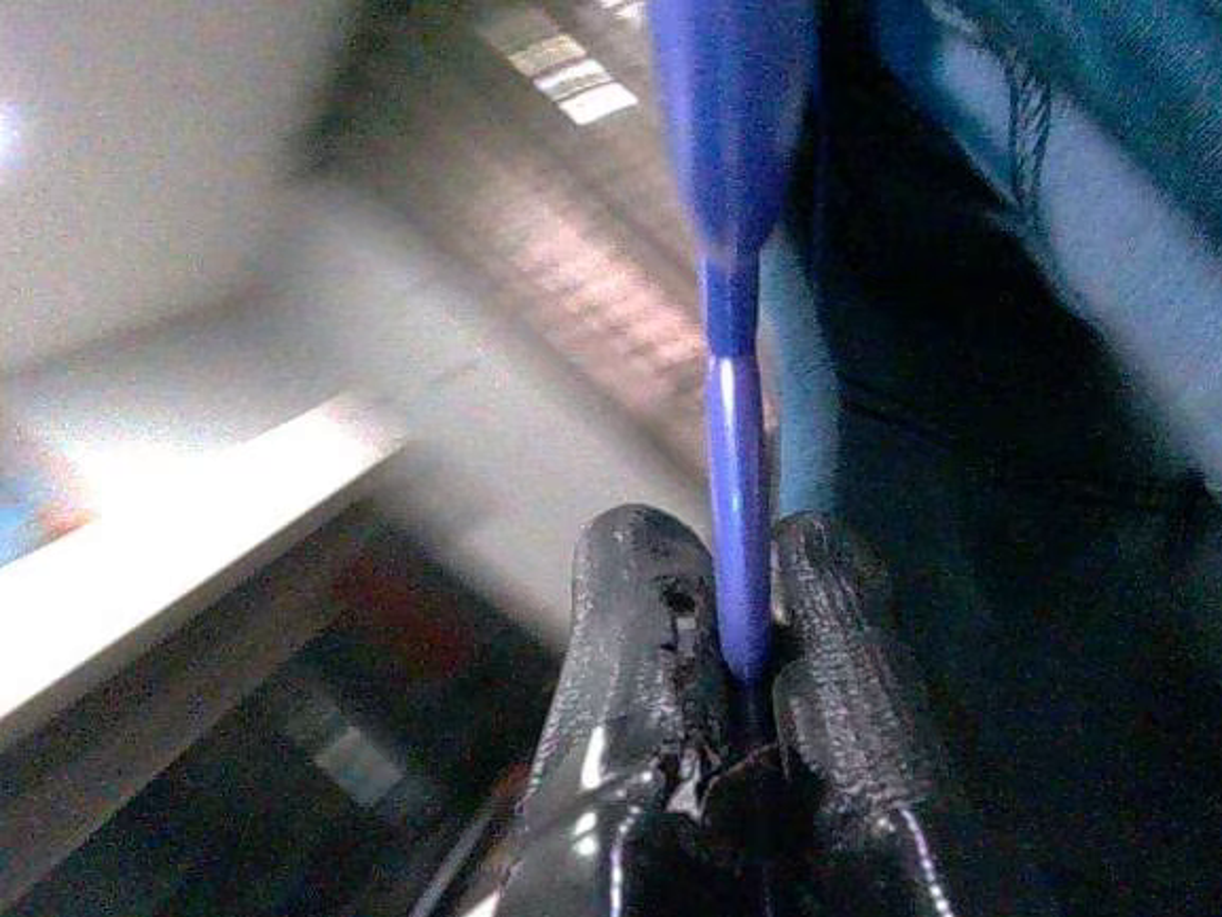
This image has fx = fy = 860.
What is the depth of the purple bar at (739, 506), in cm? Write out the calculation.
Real size ≈ 2.8 cm
Edges: (730, 357), (750, 681)
Size in the image = √((750 − 730)² + (681 − 357)²) = 325 px
Distance = focal length × real size / size in the image = 860 × 2.8 / 325 = 7.4 cm
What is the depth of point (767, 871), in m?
0.064
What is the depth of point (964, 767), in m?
0.061
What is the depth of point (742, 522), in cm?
7.4
